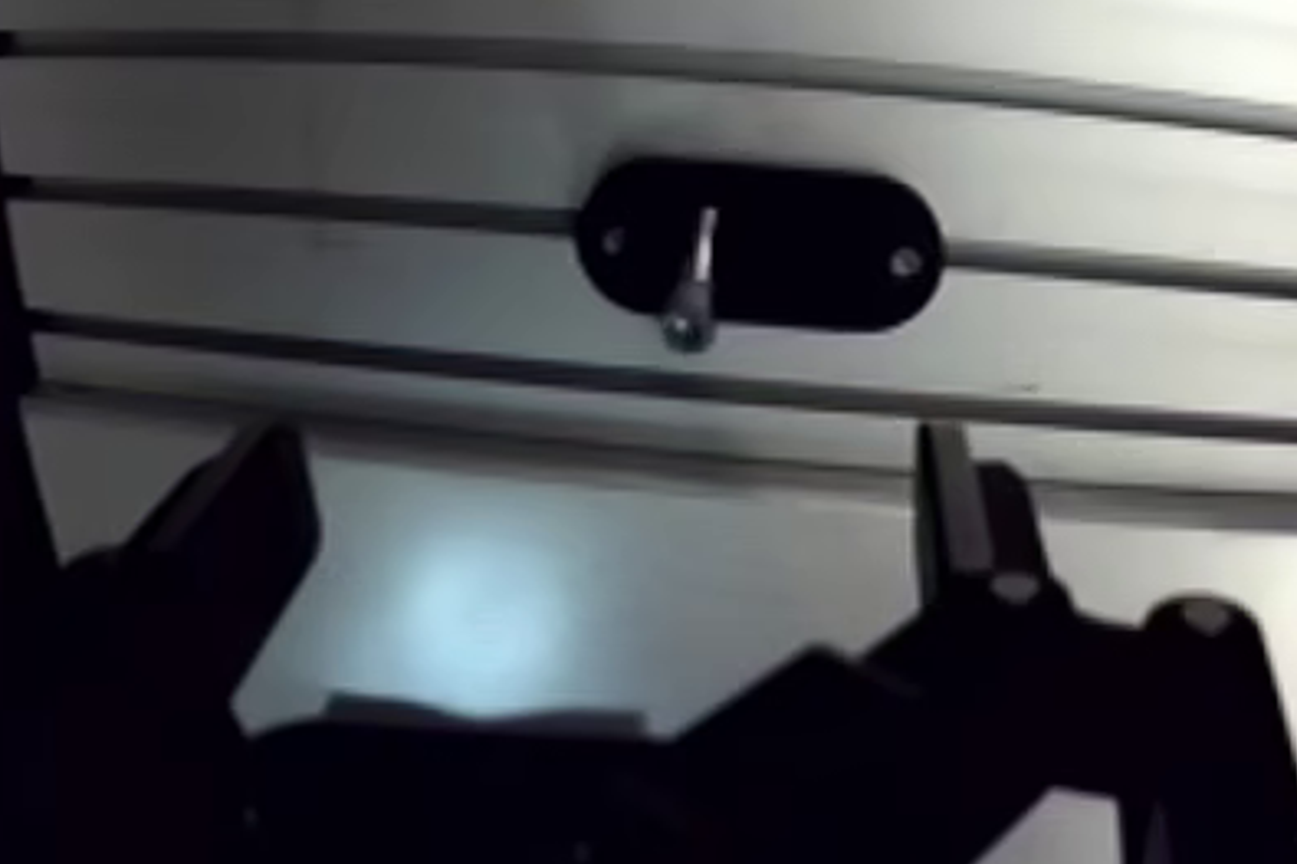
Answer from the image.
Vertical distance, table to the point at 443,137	0cm
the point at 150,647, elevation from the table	25cm
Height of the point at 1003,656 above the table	25cm
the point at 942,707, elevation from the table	25cm
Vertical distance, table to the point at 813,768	27cm
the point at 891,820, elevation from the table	26cm
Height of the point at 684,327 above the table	5cm
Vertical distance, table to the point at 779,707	26cm
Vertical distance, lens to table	34cm
